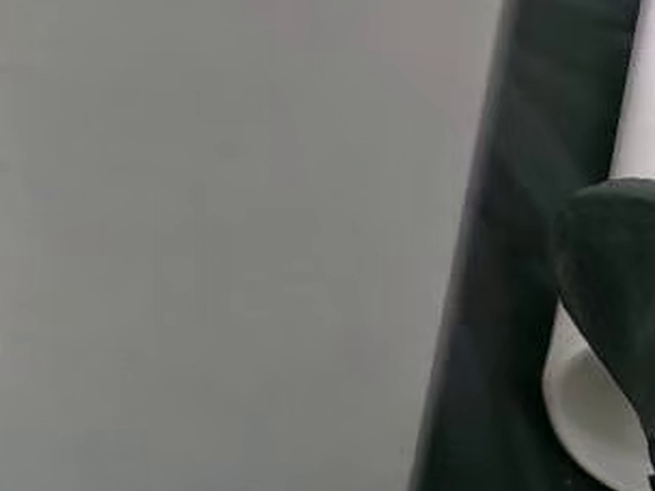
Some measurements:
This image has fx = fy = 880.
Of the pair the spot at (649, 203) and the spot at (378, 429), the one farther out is the spot at (649, 203).
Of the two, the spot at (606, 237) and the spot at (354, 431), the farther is the spot at (606, 237).
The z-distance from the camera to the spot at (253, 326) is 0.056 metres.
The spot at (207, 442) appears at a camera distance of 0.059 metres.
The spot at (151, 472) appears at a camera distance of 0.059 metres.
